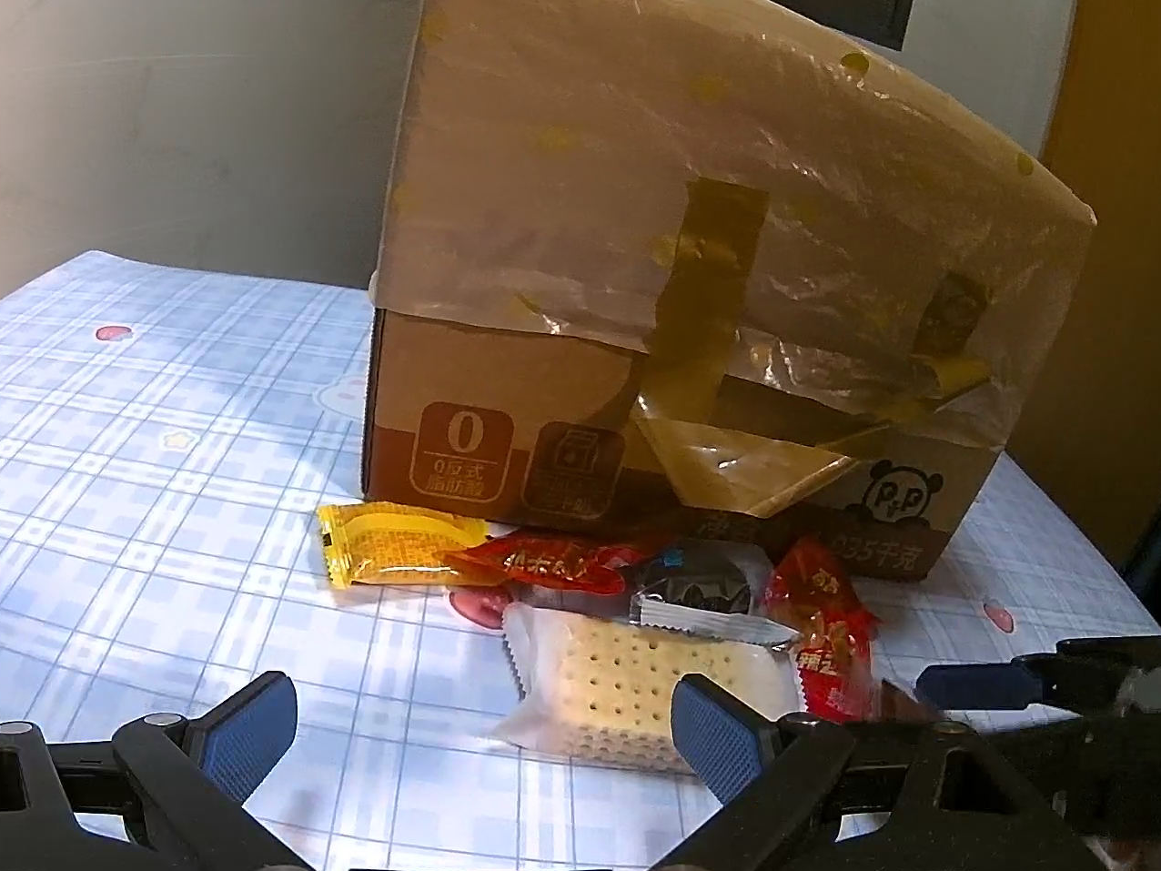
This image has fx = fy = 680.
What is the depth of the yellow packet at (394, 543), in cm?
24.7
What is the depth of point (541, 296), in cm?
20.8
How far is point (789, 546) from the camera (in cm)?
26.4
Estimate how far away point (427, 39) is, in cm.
15.9
